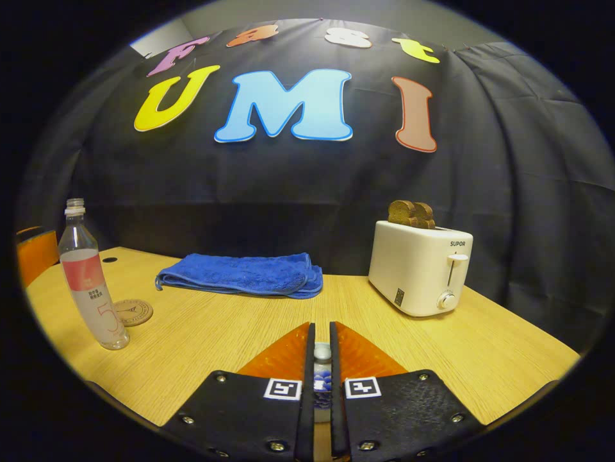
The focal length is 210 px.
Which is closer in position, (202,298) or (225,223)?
(202,298)

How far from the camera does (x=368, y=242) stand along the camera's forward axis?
19.61 inches

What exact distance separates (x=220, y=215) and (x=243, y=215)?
2.50 inches

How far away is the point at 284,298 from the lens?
1.221 ft

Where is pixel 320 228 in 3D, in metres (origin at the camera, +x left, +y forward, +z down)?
(-0.032, 0.491, -0.006)

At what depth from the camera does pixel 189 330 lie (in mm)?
225

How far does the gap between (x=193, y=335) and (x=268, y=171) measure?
413 mm

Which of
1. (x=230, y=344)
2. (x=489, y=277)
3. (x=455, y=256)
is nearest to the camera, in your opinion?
(x=230, y=344)

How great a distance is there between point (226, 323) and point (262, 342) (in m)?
0.072

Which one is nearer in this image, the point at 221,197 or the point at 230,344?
the point at 230,344

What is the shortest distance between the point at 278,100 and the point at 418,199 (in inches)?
18.83

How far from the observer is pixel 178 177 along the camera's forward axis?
1.519 feet

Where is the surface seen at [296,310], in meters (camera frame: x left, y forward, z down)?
(0.021, 0.325, 0.154)

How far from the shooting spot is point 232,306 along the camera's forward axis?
31.8cm

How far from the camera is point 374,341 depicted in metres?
0.235

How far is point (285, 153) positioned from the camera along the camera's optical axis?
0.458 m

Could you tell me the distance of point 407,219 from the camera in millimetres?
346
